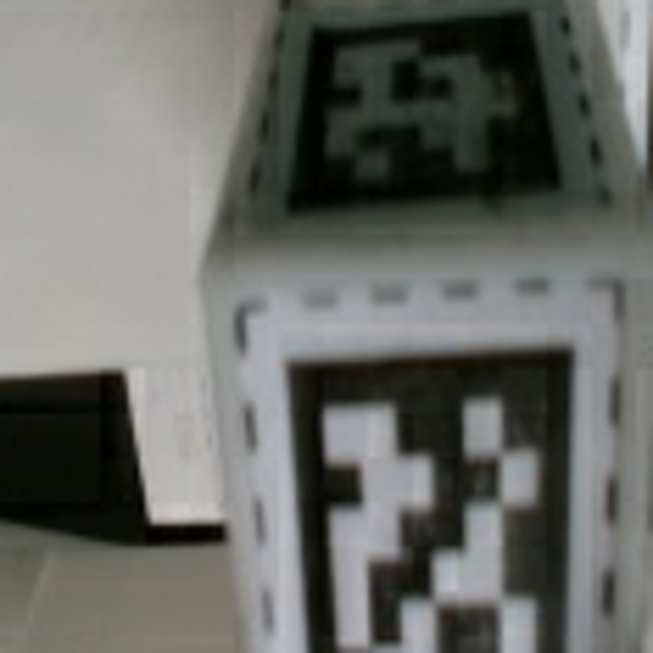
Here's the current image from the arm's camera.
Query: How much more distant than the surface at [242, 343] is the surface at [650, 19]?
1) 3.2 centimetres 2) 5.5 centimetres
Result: 1
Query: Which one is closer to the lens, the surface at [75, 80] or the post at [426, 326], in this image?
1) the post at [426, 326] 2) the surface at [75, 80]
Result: 1
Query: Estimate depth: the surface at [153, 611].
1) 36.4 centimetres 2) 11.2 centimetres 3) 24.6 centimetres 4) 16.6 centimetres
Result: 4
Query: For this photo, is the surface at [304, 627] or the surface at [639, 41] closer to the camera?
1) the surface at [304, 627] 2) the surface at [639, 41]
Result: 1
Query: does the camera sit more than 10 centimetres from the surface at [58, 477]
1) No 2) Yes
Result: 2
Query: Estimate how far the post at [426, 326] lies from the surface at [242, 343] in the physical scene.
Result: 1.3 centimetres
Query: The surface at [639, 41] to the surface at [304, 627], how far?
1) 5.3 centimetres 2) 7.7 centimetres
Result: 1
